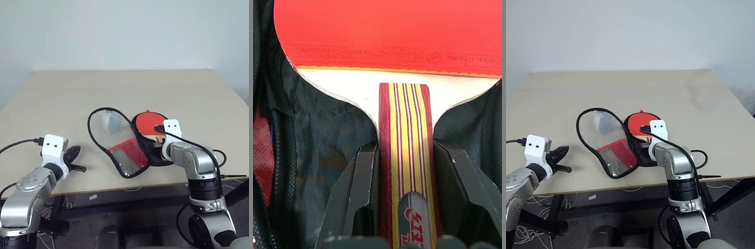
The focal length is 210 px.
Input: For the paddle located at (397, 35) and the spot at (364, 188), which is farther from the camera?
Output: the paddle located at (397, 35)
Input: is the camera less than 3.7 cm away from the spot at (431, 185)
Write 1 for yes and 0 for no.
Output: 0
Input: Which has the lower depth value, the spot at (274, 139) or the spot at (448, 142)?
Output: the spot at (448, 142)
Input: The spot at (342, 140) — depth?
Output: 11.3 cm
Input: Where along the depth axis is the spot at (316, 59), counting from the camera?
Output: 10.5 cm
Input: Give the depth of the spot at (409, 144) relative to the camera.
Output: 8.7 cm
